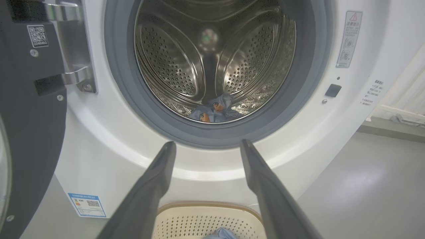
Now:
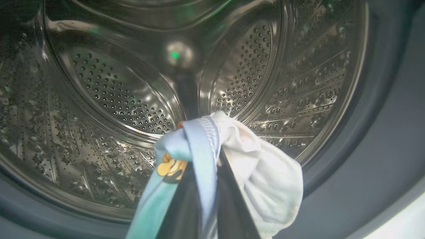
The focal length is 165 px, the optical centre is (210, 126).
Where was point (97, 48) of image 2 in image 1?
[159, 26]
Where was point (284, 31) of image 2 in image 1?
[282, 32]
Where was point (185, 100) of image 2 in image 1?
[207, 70]
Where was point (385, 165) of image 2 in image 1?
[296, 83]
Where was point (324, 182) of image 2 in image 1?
[276, 102]
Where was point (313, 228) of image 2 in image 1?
[265, 121]
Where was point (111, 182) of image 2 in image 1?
hidden
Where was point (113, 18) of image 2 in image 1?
[173, 8]
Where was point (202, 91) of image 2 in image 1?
[219, 65]
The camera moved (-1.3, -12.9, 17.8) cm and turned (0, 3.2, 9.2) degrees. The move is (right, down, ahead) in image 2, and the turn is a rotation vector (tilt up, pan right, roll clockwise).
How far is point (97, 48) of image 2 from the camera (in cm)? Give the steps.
In image 1: (159, 26)
Lens distortion: small
Without the rotation = (159, 26) rotated by (0, -3.2, -9.2) degrees = (133, 34)
Parallax in x = 133 − 97 = 36 px
Pixels from centre = 133 − 210 = -77 px
Depth = (focal length × move right − pixels from centre × move ahead) / parallax = (165 × (-1.3) − (-77) × 17.8) / 36 = (-214.5 − (-1370.6)) / 36 = 1156.1 / 36 = 32.1 cm
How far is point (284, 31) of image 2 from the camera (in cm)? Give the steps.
In image 1: (282, 32)
Lens distortion: small
Without the rotation = (282, 32) rotated by (0, -3.2, -9.2) degrees = (256, 24)
Parallax in x = 256 − 284 = -28 px
Pixels from centre = 256 − 210 = 46 px
Depth = (focal length × move right − pixels from centre × move ahead) / parallax = (165 × (-1.3) − 46 × 17.8) / (-28) = (-214.5 − 818.8) / (-28) = -1033.3 / (-28) = 36.9 cm
